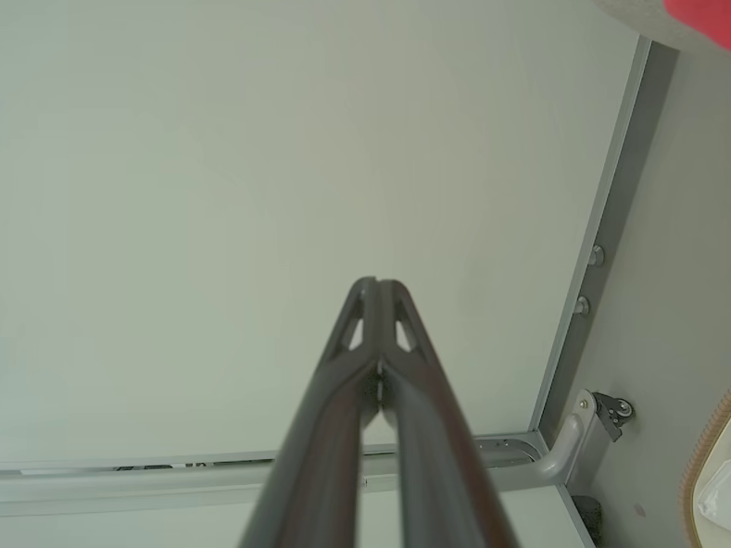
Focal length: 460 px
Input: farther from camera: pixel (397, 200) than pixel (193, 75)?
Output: yes
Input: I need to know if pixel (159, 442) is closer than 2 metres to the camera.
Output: yes
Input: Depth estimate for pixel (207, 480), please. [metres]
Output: 0.839 metres
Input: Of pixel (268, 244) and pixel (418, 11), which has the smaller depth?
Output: pixel (418, 11)
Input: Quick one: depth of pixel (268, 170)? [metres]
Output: 0.636 metres
